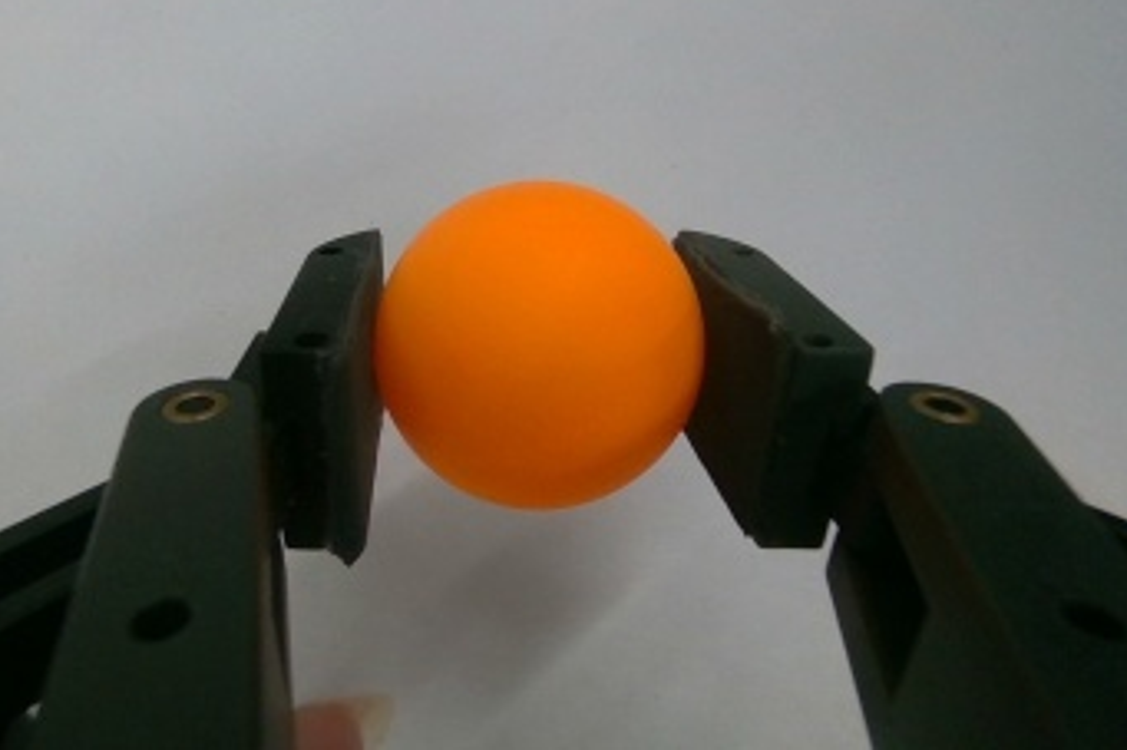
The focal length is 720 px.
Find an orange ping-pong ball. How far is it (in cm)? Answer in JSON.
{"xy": [537, 322], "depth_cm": 8.9}
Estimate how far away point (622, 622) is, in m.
0.13
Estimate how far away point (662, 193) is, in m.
0.18
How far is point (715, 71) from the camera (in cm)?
20.5
